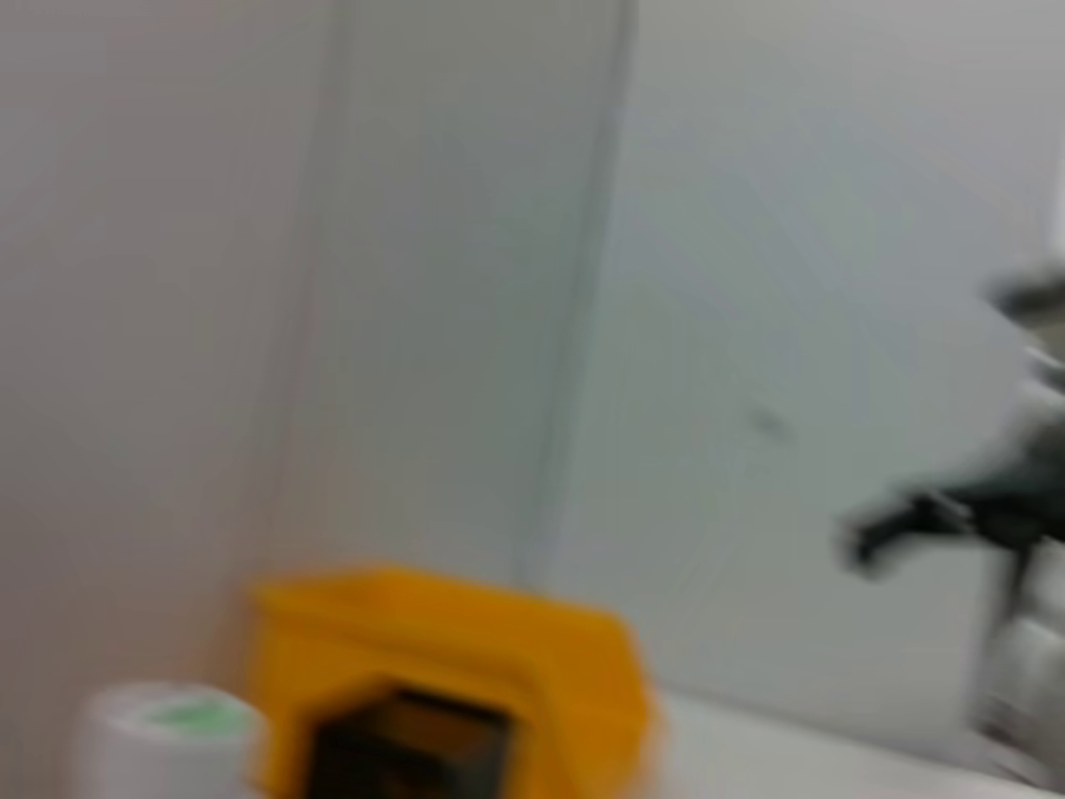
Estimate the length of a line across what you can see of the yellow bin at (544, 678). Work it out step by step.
True size ≈ 23.6 cm
Edges: (253, 683), (644, 683)
Apparent size = 644 − 253 = 391 px
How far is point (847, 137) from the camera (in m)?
0.896
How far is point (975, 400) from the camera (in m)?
0.836
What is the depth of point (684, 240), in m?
0.953
